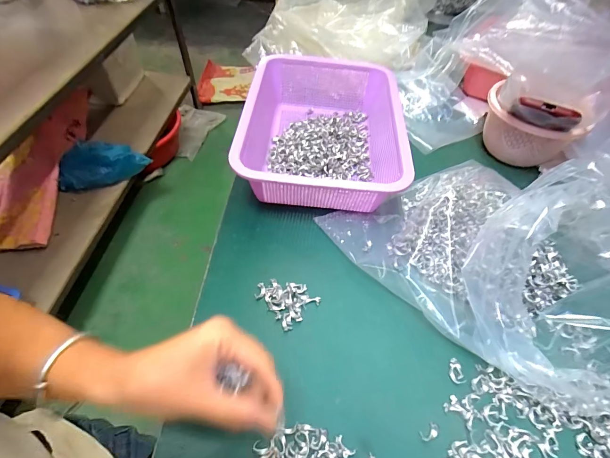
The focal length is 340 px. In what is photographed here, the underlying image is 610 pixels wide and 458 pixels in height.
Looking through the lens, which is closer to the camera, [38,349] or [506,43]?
[38,349]

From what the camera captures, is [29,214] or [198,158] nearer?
[29,214]

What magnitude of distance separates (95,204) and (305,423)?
42.01 inches

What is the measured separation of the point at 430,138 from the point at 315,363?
42.8 centimetres

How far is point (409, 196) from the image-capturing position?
0.479 metres

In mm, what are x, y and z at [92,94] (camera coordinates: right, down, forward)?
(-873, -553, 1381)

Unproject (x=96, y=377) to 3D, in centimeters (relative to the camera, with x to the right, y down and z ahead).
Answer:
(-14.5, 10.3, 23.3)

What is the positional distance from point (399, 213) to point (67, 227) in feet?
3.401

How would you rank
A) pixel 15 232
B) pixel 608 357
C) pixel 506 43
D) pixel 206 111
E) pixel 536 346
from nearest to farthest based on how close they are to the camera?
1. pixel 608 357
2. pixel 536 346
3. pixel 506 43
4. pixel 15 232
5. pixel 206 111

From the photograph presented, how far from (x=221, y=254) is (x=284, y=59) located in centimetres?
34.1

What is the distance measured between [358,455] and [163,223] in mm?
1200

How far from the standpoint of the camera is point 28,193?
3.361ft

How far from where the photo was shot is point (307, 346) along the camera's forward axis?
34.6cm

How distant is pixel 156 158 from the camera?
142.3 cm

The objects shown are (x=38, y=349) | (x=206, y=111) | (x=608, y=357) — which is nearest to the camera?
(x=38, y=349)

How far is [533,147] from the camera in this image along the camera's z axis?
1.626ft

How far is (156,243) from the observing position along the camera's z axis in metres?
1.230

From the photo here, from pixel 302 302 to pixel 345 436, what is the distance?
0.133 m

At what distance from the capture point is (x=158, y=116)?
1.406m

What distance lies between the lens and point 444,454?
0.961 feet

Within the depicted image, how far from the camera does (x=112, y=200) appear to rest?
42.96 inches

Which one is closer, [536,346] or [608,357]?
[608,357]

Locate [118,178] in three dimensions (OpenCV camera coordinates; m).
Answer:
(-0.637, -0.172, 1.147)
